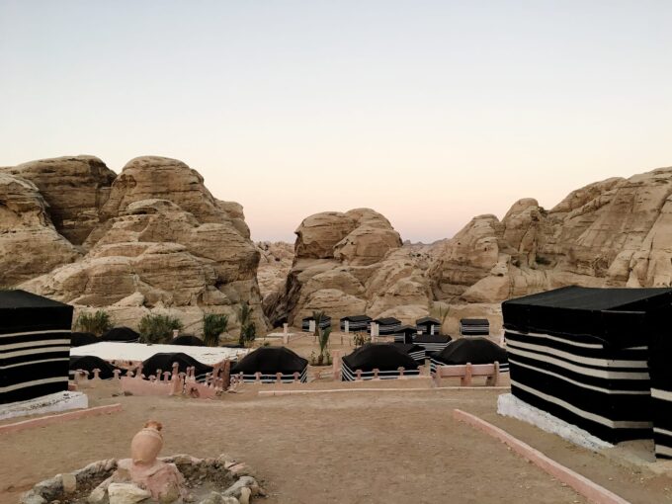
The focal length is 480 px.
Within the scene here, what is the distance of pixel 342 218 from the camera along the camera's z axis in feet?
237

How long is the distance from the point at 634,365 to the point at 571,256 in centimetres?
5715

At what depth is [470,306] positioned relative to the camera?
54344 mm

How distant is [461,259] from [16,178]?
52760 mm

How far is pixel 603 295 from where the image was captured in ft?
32.6

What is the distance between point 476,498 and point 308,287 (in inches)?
2174

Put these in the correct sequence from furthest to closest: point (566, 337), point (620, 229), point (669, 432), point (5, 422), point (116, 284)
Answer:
1. point (620, 229)
2. point (116, 284)
3. point (5, 422)
4. point (566, 337)
5. point (669, 432)

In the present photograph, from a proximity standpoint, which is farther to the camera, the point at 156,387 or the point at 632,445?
the point at 156,387

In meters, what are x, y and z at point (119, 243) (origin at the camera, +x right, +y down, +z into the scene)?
(-22.29, -0.86, 49.81)

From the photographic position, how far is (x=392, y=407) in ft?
43.4

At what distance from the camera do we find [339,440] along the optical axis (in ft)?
33.0

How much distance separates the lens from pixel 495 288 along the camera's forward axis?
5525cm

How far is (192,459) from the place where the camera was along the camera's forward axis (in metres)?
7.69

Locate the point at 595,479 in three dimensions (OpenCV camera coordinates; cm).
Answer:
(378, 332, 707)

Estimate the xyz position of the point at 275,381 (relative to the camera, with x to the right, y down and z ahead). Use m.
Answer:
(-2.99, 6.40, 23.86)

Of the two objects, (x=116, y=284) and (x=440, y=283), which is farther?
(x=440, y=283)

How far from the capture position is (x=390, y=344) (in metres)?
25.8

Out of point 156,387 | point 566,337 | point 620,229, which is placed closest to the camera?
point 566,337

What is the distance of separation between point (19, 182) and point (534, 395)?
2298 inches

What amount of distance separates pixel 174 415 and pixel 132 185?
164 ft

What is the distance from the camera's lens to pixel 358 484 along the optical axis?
7555 millimetres

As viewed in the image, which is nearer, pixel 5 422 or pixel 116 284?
pixel 5 422

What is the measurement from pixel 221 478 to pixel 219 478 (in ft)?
0.10
